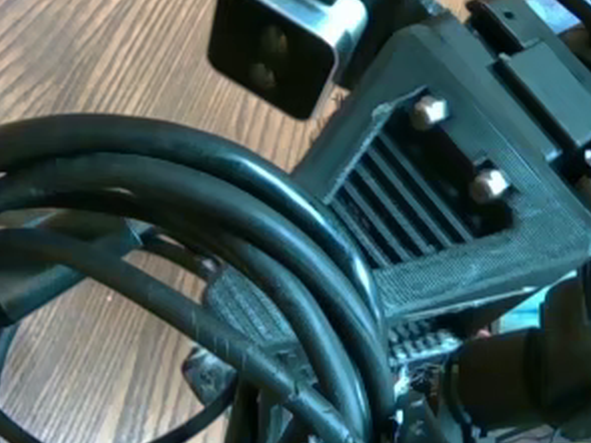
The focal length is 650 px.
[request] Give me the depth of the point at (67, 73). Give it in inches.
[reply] 13.3 inches
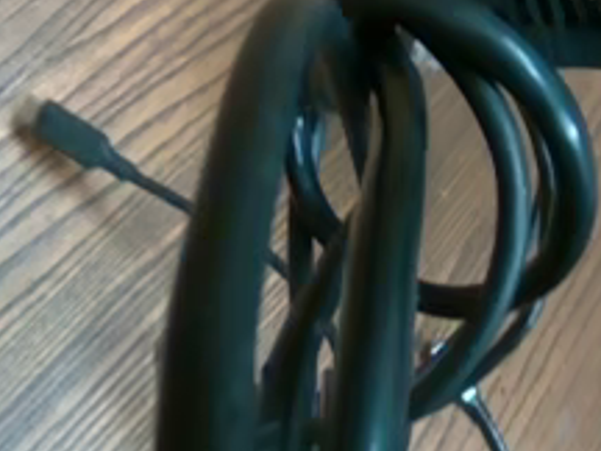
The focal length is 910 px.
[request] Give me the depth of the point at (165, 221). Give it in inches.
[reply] 12.7 inches
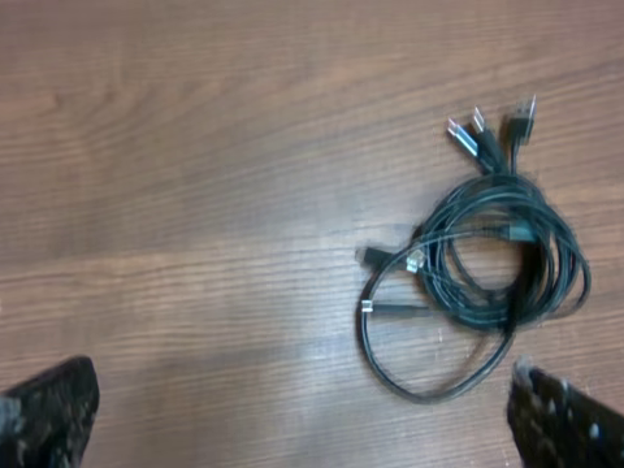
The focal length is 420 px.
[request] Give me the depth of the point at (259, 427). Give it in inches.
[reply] 9.7 inches
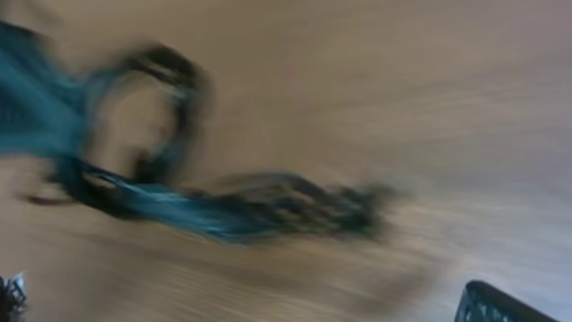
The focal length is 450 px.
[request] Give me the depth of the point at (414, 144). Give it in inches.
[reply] 13.5 inches
